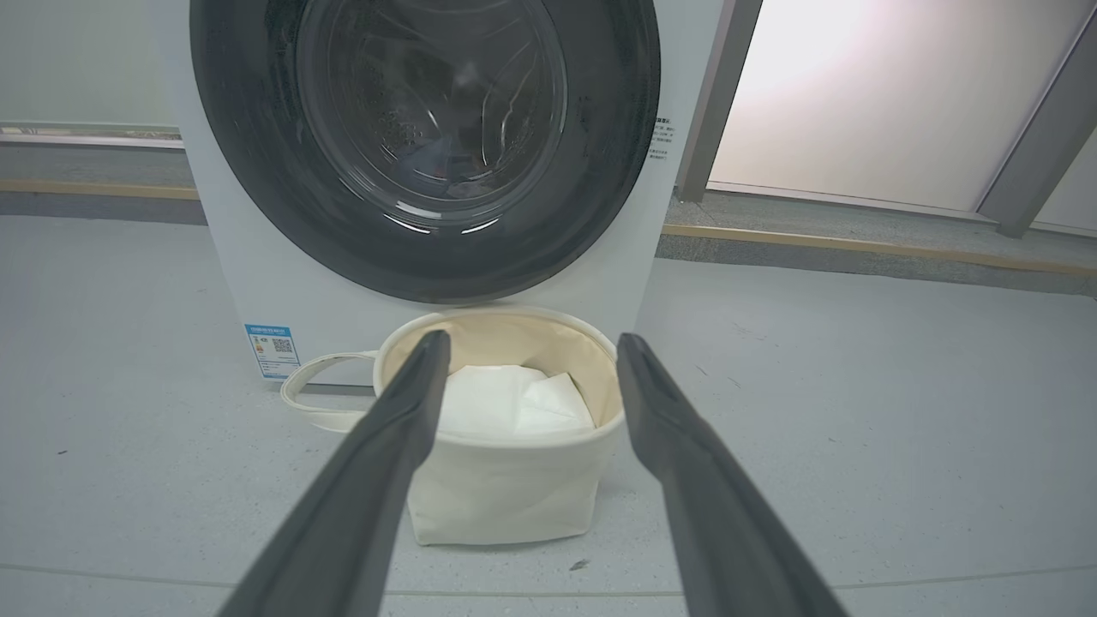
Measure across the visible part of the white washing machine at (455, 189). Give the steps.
Physical span: about 60.5 cm
Opposite edges: (198, 189), (671, 189)
Span in pixels = 671 - 198 = 473 px
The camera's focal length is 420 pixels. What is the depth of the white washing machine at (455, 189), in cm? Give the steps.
Depth = focal length * physical span / span in pixels = 420 * 60.5 / 473 = 53.7 cm
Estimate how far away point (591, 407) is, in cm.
60.6
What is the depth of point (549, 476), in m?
0.457
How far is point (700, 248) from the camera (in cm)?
135.7
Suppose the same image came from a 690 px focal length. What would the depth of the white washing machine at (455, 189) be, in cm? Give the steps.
Depth = focal length * physical span / span in pixels = 690 * 60.5 / 473 = 88.3 cm
